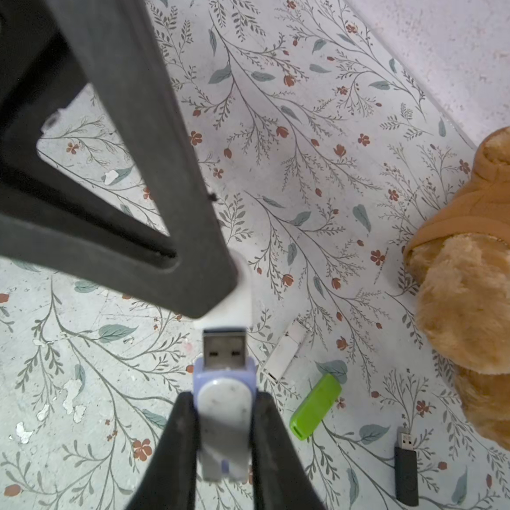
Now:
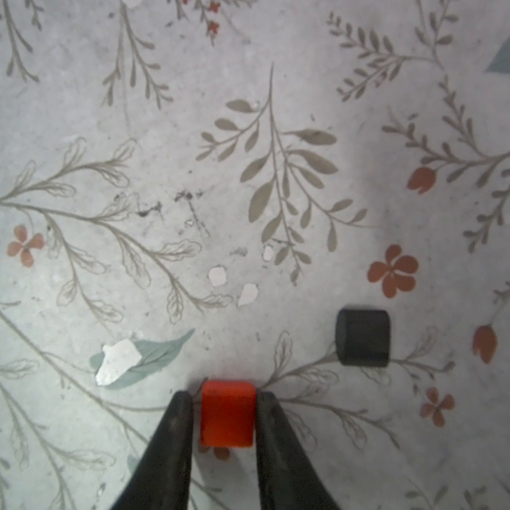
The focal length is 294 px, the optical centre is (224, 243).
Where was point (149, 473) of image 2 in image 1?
on the gripper
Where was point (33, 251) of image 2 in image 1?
[74, 150]
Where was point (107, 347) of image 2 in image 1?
[105, 174]
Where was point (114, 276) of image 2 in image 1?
[104, 153]
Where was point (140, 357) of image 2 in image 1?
[117, 175]
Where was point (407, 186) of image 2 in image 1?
[192, 116]
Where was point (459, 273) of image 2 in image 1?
[214, 136]
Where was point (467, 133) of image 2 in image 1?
[206, 100]
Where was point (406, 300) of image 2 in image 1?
[200, 145]
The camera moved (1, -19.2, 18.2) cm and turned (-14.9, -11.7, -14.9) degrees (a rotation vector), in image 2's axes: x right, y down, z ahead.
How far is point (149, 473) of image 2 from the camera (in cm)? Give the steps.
Same point in image 1: it moves with the camera, so can't triangulate
Estimated depth: about 6.3 cm
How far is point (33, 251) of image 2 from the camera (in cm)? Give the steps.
Same point in image 1: (74, 150)
Lens distortion: small, but non-square pixels can throw off triangulation
Estimated depth: about 9.8 cm
